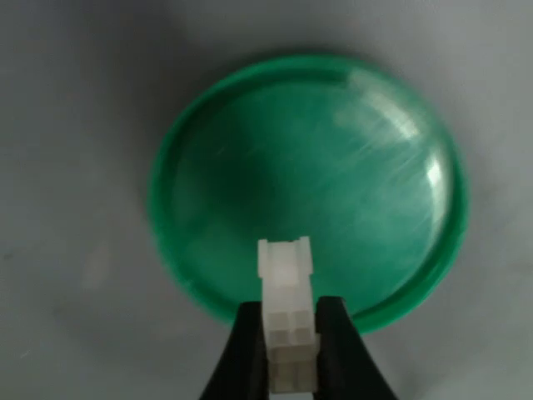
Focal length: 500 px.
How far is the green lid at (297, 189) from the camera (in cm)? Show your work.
Physical size ~ 8.2 cm
Opposite edges: (152, 176), (468, 206)
Apparent size = sqrt((468 - 152)**2 + (206 - 176)**2) = 317 px
Depth = focal length * physical size / apparent size = 500 * 8.2 / 317 = 12.9 cm
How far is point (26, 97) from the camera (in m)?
0.131
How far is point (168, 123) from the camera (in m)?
0.131
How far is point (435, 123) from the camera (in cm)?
12.3
